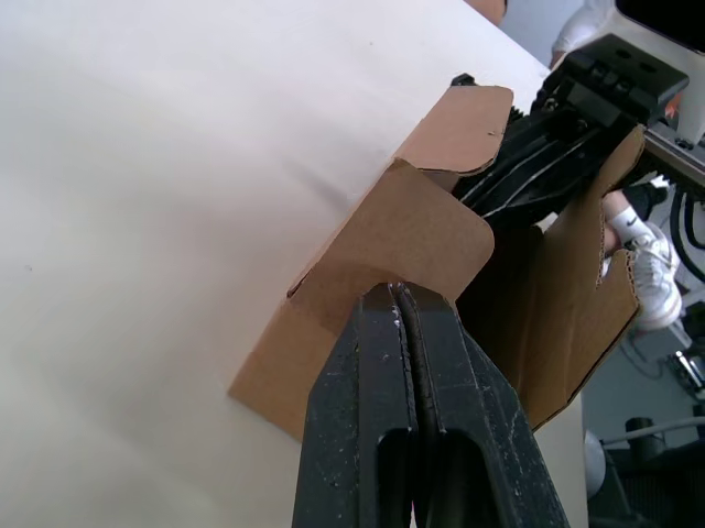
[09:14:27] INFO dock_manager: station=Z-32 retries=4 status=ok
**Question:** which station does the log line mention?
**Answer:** Z-32

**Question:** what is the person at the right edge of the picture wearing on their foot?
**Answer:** a white sneaker and sock

**Question:** From the camera, how far is the small cardboard box at (403, 233), in centimetres?
**Answer:** It's about 10.1 cm away.

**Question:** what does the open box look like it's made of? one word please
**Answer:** cardboard

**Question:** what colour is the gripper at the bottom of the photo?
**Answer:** black

